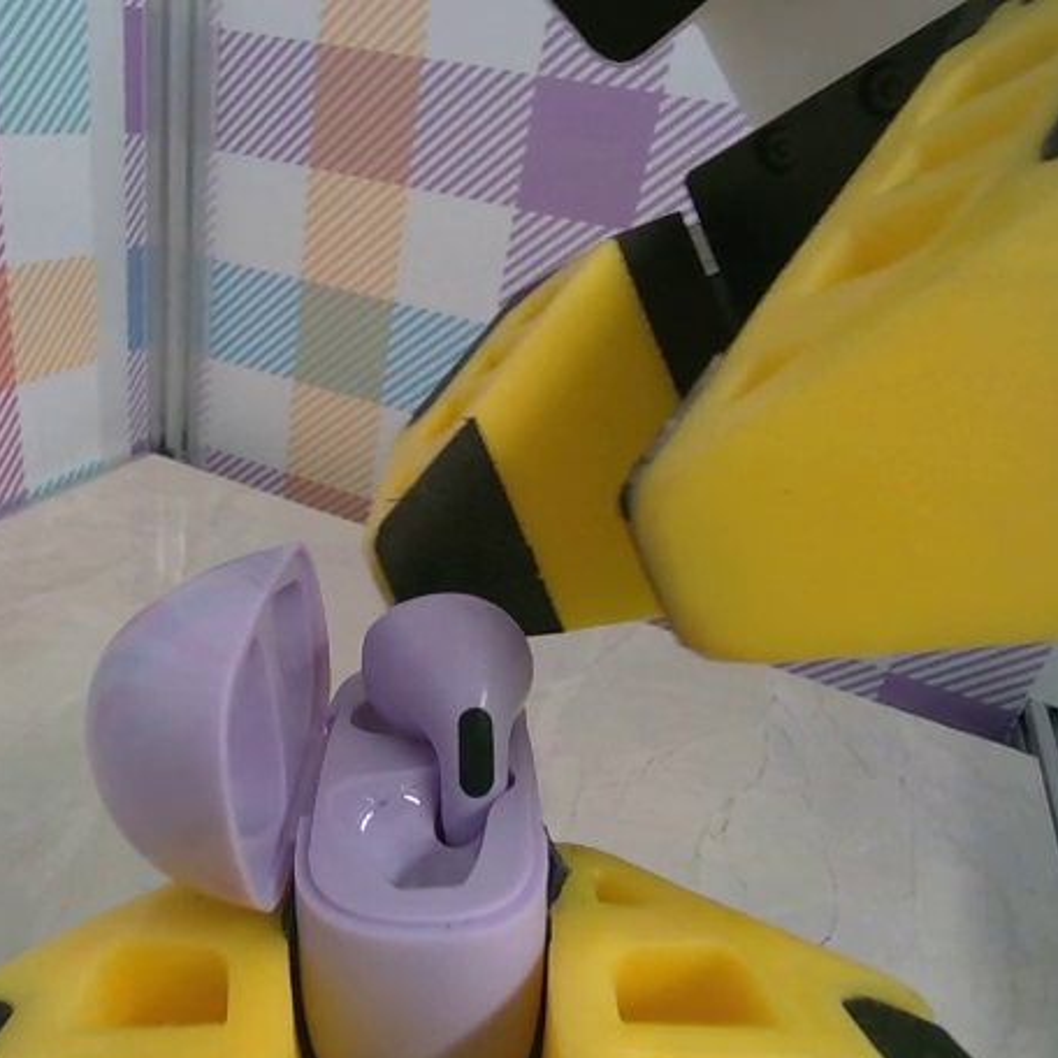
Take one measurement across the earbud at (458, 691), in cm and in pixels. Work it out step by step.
Physical size ~ 1.9 cm
Endpoints: (408, 602), (506, 775)
Size in the image = sqrt((506 - 408)**2 + (775 - 602)**2) = 199 px
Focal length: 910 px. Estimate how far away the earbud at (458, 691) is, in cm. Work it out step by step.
Depth = focal length * physical size / size in the image = 910 * 1.9 / 199 = 8.7 cm
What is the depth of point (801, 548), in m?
0.063
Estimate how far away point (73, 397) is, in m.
0.750
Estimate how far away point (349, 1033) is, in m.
0.067
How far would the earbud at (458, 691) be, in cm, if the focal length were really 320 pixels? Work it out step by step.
Depth = focal length * physical size / size in the image = 320 * 1.9 / 199 = 3.1 cm
